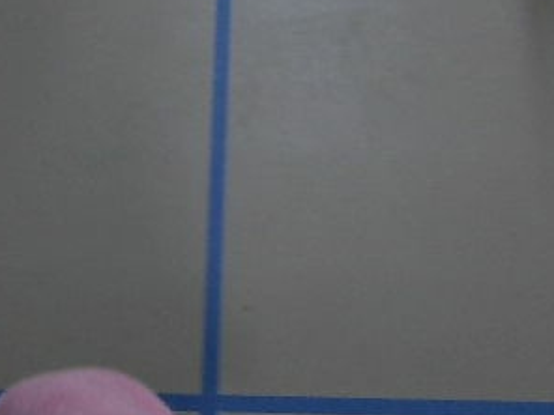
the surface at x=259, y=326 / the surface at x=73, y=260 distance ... 4.8 inches
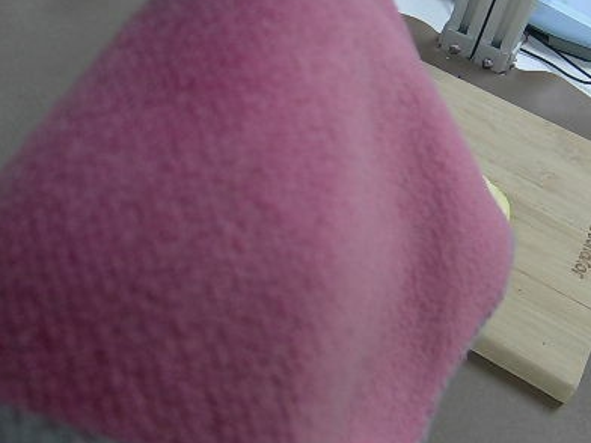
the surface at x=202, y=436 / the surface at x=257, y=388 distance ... 0.4 inches
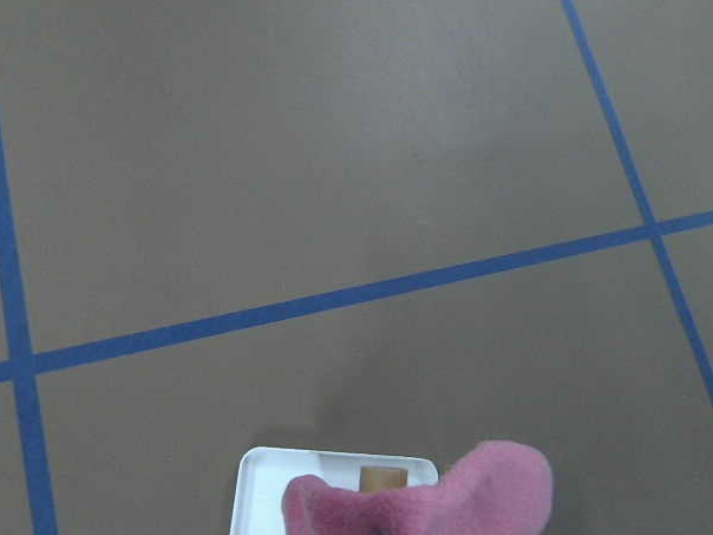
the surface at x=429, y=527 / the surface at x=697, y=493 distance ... 10.7 inches
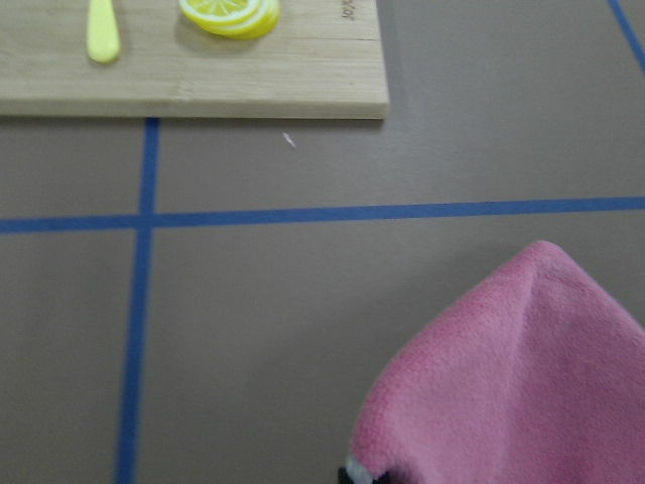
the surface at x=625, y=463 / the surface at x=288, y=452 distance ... 7.0 inches
